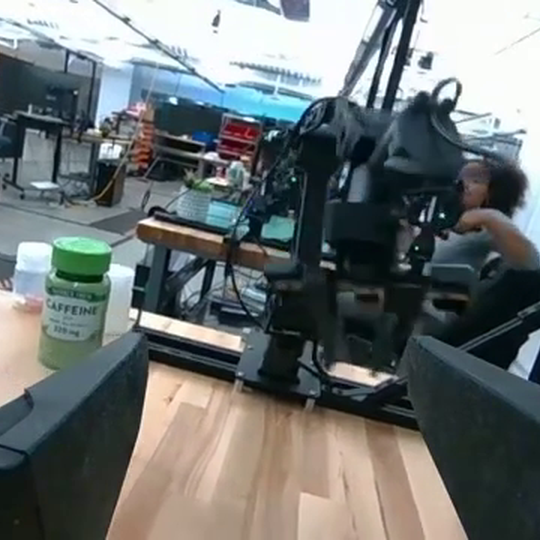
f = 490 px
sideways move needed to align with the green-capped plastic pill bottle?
Roughly 5.4 inches left.
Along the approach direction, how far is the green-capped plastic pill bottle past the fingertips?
9.9 inches along the approach axis.
